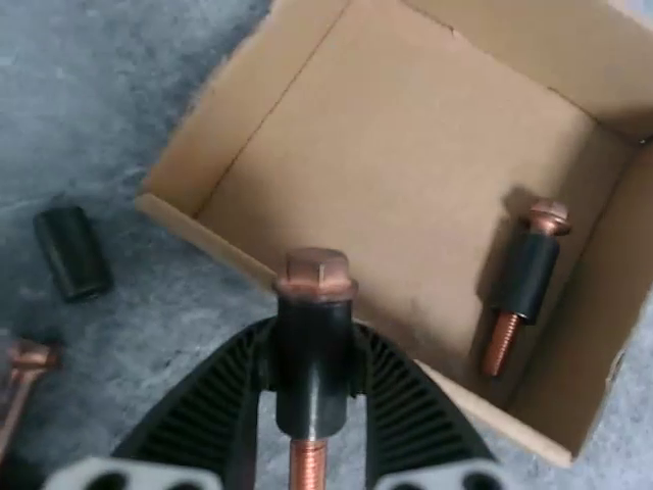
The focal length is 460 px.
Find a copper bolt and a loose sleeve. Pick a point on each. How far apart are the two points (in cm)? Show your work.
Copper bolt: pixel (20, 378), depth ≈ 17.1 cm
Loose sleeve: pixel (71, 253), depth ≈ 18.0 cm
Difference across the image ≈ 4.9 cm
Depth difference = 18.0 − 17.1 = 0.9 cm
Distance = √(difference across the image² + depth difference²) = √(4.9² + 0.9²) = 5.0 cm
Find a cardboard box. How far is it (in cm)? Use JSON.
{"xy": [388, 175], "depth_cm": 21.5}
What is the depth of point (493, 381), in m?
0.20
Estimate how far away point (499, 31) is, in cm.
21.2
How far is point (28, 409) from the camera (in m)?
0.18
